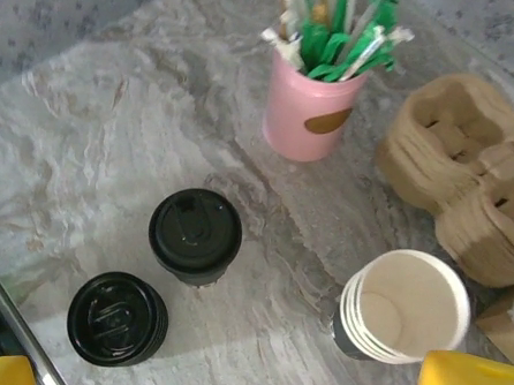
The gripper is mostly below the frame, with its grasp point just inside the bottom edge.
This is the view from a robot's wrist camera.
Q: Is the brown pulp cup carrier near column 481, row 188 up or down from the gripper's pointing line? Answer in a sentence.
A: Shift down.
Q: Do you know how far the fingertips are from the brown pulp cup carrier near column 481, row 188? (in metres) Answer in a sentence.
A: I'd put it at 0.411 meters.
